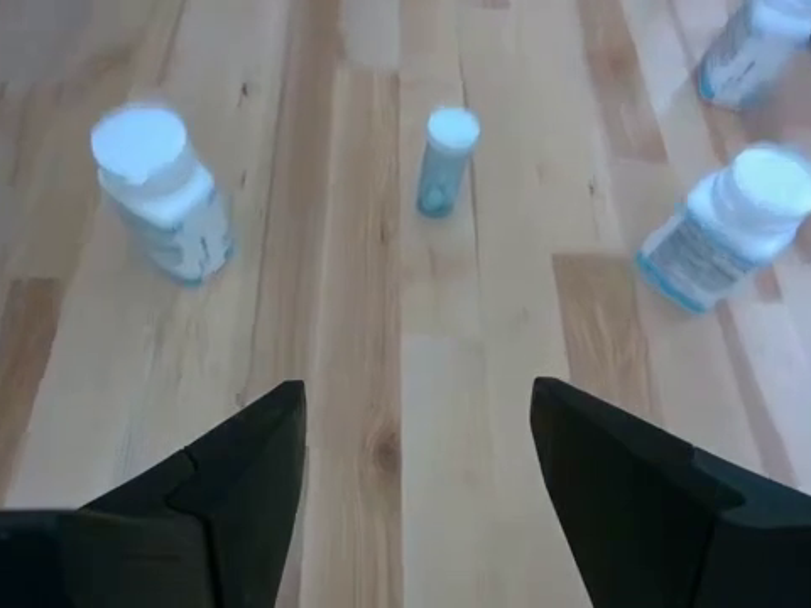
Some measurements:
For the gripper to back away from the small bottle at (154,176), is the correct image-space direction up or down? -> Down.
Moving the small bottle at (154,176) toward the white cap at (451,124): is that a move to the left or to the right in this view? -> Right.
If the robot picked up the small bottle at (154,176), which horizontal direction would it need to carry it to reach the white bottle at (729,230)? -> Right.
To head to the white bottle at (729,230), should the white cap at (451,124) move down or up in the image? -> Down.
